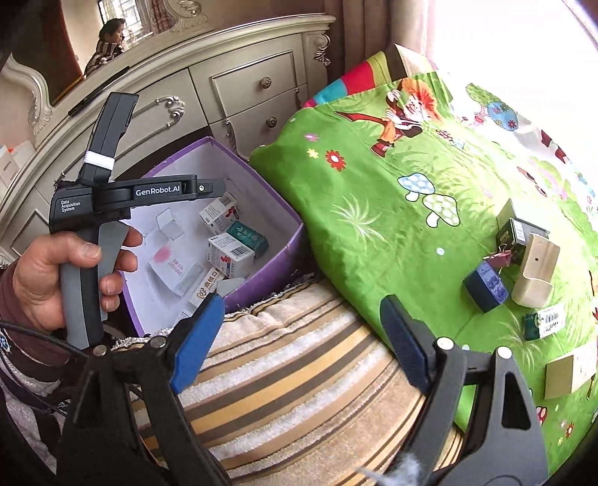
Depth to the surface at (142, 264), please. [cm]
34.4

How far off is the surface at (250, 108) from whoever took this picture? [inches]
18.4

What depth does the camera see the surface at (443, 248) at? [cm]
22.6

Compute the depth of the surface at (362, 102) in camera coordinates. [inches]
14.5

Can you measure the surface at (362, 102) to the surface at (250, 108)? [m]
0.256

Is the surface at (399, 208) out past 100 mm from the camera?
Yes.

